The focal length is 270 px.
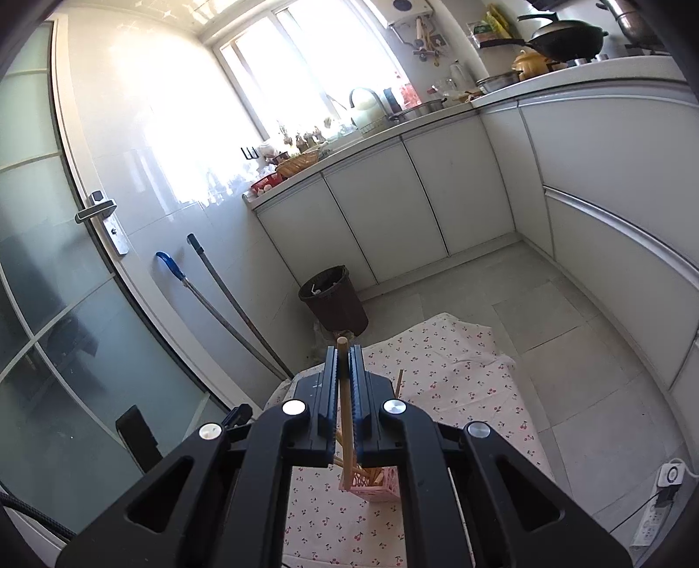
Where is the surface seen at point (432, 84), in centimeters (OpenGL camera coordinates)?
(54.6, 128.0, -126.2)

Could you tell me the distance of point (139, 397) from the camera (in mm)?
397

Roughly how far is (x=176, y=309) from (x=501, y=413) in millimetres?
845

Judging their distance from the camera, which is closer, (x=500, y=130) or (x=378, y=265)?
(x=500, y=130)

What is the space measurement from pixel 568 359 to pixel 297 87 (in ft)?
6.975

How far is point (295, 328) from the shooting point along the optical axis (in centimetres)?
128.2

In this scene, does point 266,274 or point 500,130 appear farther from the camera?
point 266,274

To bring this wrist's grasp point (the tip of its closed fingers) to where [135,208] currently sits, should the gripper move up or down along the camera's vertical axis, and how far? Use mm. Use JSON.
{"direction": "up", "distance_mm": 284}

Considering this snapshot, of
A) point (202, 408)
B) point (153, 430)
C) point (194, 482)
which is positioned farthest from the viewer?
point (202, 408)

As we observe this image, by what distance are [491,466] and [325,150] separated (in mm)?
1644

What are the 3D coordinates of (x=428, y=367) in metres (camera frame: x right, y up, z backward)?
(0.189, -0.178, -0.572)

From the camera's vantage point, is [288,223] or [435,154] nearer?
[435,154]

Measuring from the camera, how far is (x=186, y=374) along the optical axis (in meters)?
0.545

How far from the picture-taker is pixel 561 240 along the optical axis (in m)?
0.739

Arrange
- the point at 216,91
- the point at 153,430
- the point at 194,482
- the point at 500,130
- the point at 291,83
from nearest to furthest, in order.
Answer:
the point at 194,482 → the point at 153,430 → the point at 500,130 → the point at 216,91 → the point at 291,83

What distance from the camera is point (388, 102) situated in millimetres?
1318

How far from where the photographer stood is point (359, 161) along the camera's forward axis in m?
1.123

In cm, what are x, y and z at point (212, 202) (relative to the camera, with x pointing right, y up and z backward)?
(-56.3, 36.5, -100.6)

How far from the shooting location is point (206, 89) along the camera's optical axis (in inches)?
45.00

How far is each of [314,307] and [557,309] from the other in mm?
1030

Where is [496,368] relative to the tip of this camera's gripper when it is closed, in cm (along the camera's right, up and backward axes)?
(31.5, -12.9, -35.3)

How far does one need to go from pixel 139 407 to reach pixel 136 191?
2.128 ft

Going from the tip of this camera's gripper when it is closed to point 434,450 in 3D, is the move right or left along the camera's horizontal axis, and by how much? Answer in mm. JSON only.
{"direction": "right", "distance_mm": 22}

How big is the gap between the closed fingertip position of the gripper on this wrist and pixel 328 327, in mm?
1152

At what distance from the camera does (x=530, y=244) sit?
110.6cm

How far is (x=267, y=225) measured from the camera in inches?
52.18

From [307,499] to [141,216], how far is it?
0.875 m
